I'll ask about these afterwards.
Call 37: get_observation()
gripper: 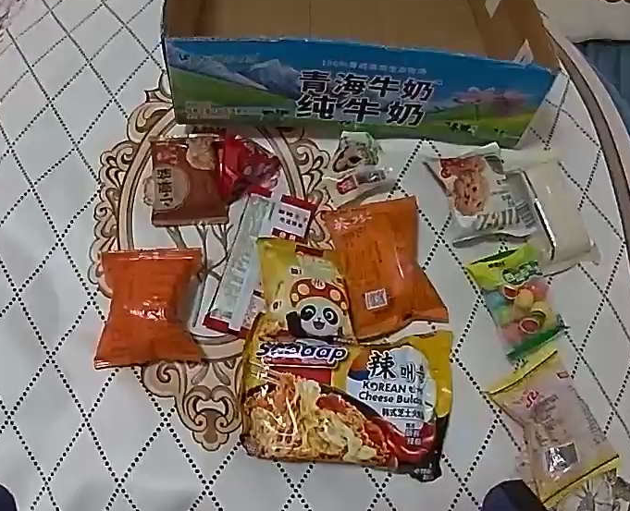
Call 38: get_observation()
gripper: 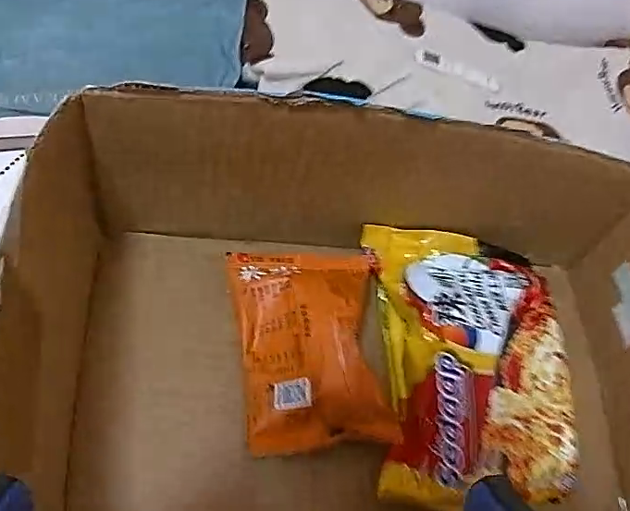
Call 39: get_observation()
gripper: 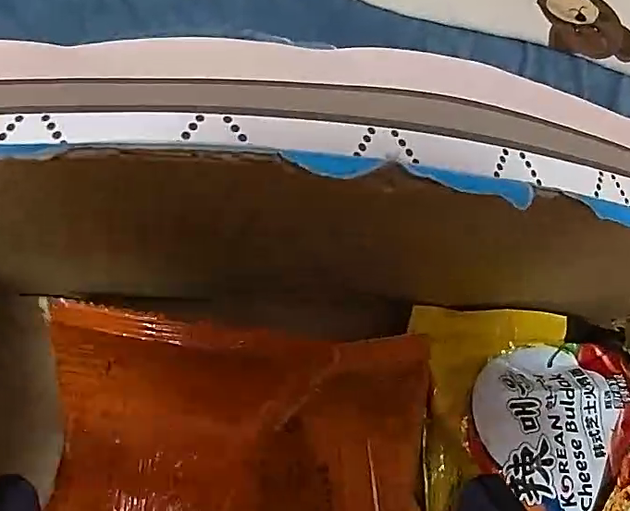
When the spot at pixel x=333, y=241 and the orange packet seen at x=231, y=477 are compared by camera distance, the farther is the orange packet seen at x=231, y=477.
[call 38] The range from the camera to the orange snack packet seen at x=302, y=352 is 285 mm.
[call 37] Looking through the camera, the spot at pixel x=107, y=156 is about 671 mm away.
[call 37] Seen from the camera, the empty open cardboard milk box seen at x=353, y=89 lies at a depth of 616 mm.
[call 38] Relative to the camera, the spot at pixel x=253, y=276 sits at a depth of 302 mm.
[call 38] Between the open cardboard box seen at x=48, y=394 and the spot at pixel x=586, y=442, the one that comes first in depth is the open cardboard box seen at x=48, y=394.
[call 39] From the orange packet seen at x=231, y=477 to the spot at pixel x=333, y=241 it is 78 mm.
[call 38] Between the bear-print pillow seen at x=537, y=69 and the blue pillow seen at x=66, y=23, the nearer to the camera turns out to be the blue pillow.
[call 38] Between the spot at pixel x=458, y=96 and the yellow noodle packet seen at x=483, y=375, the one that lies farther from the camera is the spot at pixel x=458, y=96.
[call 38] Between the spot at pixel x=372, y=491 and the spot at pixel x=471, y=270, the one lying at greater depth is the spot at pixel x=471, y=270.
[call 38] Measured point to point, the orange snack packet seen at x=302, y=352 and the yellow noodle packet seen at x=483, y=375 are 98 mm apart.
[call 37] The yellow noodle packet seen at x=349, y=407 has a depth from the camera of 552 mm.
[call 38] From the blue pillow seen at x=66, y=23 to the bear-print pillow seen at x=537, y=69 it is 883 mm.
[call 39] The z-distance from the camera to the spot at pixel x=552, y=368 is 209 mm.
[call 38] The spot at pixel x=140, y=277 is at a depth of 306 mm.
